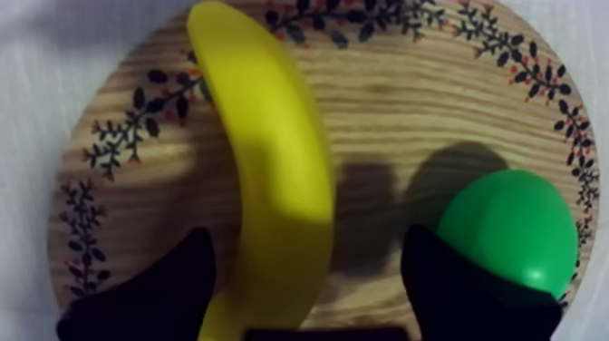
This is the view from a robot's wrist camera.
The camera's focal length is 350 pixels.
the pear at pixel (512, 227) camera range ... 11.3 cm
true distance the banana at pixel (272, 181) to the pear at pixel (512, 227) ... 8.9 cm
camera range to the banana at pixel (272, 181) ... 10.8 cm
distance camera to the spot at (305, 284) ... 12.2 cm
